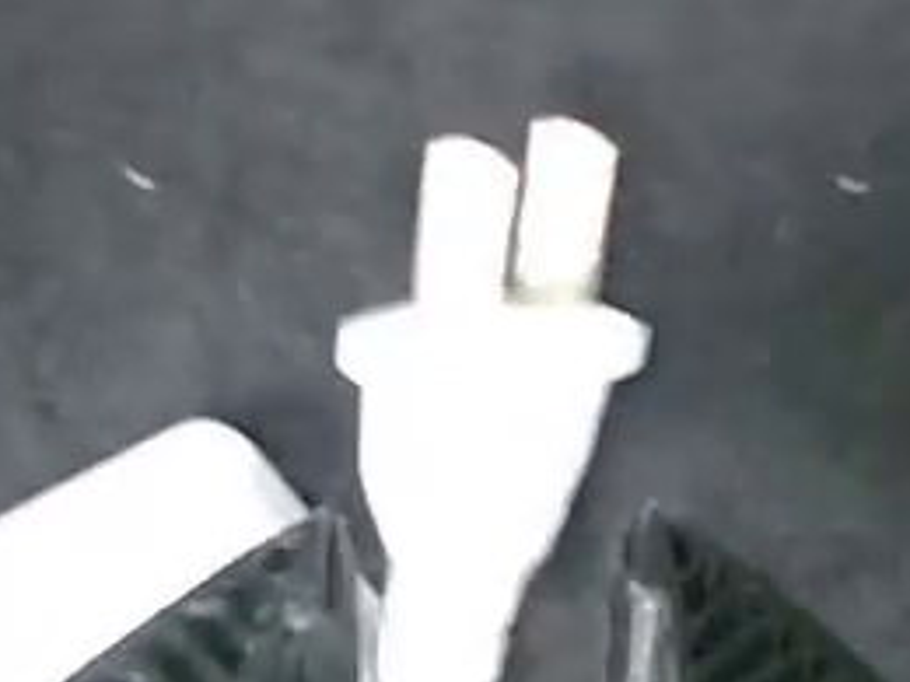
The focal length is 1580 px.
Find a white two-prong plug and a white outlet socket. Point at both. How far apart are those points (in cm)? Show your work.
White two-prong plug: pixel (484, 386), depth: about 12.8 cm
White outlet socket: pixel (19, 613), depth: about 13.8 cm
Gap across the image: about 4.5 cm
Depth gap = 13.8 - 12.8 = 1.0 cm
Total distance = sqrt(gap across the image^2 + depth gap^2) = sqrt(4.5^2 + 1.0^2) = 4.6 cm
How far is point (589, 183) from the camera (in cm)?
12.6
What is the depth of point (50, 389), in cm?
14.1
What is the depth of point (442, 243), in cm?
12.9
